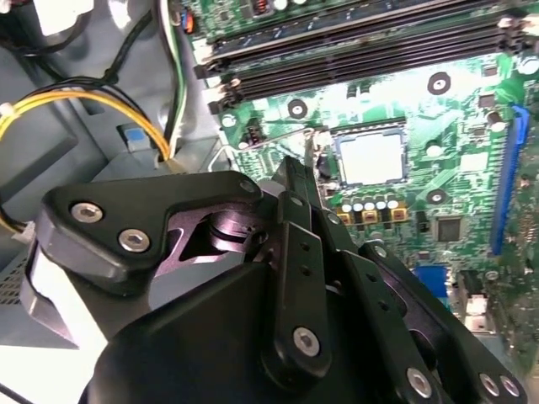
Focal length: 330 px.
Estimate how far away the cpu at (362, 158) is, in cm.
19.0
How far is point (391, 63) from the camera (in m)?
0.165
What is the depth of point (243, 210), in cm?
11.1
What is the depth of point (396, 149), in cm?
19.3
